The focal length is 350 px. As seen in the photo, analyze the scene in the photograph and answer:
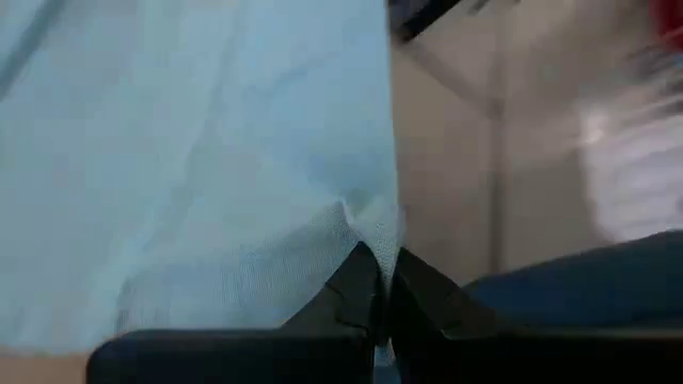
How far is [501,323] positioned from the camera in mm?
58

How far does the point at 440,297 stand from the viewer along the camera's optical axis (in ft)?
0.222

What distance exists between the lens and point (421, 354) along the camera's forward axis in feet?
0.215

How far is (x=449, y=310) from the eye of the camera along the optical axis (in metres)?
0.062

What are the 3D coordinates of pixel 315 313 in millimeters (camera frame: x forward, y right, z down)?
(61, -5, 21)

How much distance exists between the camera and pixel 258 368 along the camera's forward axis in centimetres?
3.5

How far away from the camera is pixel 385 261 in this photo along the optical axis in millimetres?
89

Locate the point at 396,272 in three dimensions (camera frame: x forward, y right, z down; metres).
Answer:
(0.082, 0.012, 0.018)

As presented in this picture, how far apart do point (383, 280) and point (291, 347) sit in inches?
2.24

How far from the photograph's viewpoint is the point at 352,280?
7.5 centimetres

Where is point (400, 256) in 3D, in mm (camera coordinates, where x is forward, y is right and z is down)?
(90, 15, 16)

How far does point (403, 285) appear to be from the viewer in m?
0.075

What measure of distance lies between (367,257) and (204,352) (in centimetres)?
5.8

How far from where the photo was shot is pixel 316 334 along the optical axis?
1.35 inches

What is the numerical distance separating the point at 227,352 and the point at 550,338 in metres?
0.032
